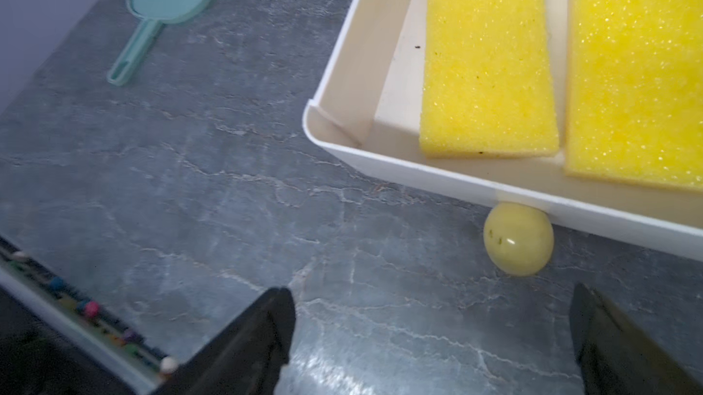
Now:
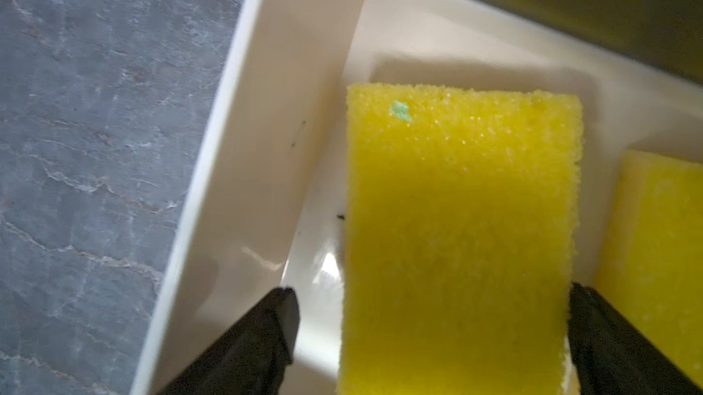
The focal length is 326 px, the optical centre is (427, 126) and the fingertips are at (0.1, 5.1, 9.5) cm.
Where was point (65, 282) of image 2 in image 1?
[214, 195]
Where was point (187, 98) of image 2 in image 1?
[309, 72]
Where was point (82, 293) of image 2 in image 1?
[225, 202]
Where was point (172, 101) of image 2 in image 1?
[299, 75]
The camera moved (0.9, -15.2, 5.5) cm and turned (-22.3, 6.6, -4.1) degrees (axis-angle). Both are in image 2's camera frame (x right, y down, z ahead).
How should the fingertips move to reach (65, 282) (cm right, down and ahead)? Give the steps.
In image 1: (214, 195)
Lens distortion: small
With the camera's turn undone = (214, 195) rotated by (22.3, -6.6, 4.1) degrees = (155, 48)
Shift in y = 48 - 282 = -234 px
Pixels from centre = 48 - 126 = -78 px
Depth = (focal length * move down - pixels from centre * move ahead) / shift = (326 * (-15.2) - (-78) * 5.5) / (-234) = (-4955.2 - (-429)) / (-234) = -4526.2 / (-234) = 19.3 cm
Right of the camera: about -21.5 cm
Down from the camera: about 8.7 cm
From the fingertips = (right, down, depth) - fingertips = (-21.5, 8.7, 19.3) - (0.1, 5.1, 9.5) = (-21.6, 3.6, 9.8) cm
Would closing now pinch that exact spot? no
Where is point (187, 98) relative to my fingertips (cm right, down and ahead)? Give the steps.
In image 1: (309, 72)
Lens distortion: small
With the camera's turn undone = (309, 72) rotated by (22.3, -6.6, 4.1) degrees = (250, -96)
Shift in y = -96 - 98 = -194 px
Pixels from centre = -96 - 126 = -222 px
Depth = (focal length * move down - pixels from centre * move ahead) / shift = (326 * (-15.2) - (-222) * 5.5) / (-194) = (-4955.2 - (-1221)) / (-194) = -3734.2 / (-194) = 19.2 cm
Right of the camera: about -14.1 cm
Down from the camera: about -1.5 cm
From the fingertips = (right, down, depth) - fingertips = (-14.1, -1.5, 19.2) - (0.1, 5.1, 9.5) = (-14.2, -6.6, 9.7) cm
Would closing now pinch that exact spot? no
